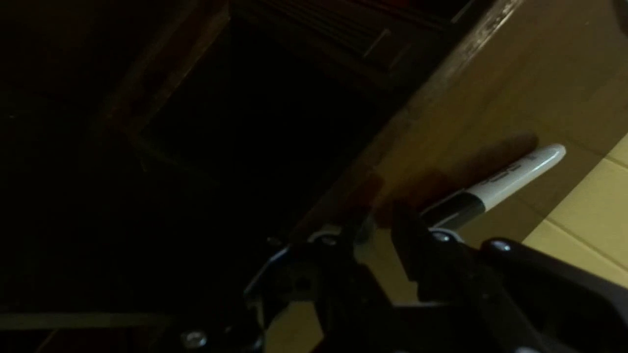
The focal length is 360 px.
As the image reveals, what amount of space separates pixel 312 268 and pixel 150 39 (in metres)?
0.287

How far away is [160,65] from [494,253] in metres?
0.315

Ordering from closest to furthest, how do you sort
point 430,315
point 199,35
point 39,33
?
point 430,315, point 39,33, point 199,35

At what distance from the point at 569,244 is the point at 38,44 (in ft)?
1.626

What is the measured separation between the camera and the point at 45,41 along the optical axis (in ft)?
0.916

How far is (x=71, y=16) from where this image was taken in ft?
0.911

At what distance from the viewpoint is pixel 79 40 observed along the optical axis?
0.952ft

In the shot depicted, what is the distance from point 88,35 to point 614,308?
359mm

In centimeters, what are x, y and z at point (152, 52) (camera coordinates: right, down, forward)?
(-14.4, -11.2, 31.9)

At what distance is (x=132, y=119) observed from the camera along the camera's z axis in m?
0.337

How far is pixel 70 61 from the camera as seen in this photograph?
29.5cm

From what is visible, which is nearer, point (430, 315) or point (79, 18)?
point (430, 315)

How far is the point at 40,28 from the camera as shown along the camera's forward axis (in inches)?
10.72

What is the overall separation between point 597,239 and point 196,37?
1.364ft

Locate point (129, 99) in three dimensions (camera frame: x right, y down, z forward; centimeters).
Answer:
(-17.1, -7.3, 33.0)

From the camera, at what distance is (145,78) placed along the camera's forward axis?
32.7 cm

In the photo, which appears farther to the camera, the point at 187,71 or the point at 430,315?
the point at 187,71

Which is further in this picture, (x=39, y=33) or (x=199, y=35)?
(x=199, y=35)

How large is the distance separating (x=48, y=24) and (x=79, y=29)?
19mm

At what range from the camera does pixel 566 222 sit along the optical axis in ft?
1.167

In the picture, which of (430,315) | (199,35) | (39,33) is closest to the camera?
(430,315)

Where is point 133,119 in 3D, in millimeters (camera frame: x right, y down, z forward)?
(-171, -55, 337)

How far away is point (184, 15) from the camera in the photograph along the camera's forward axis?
31.4 cm
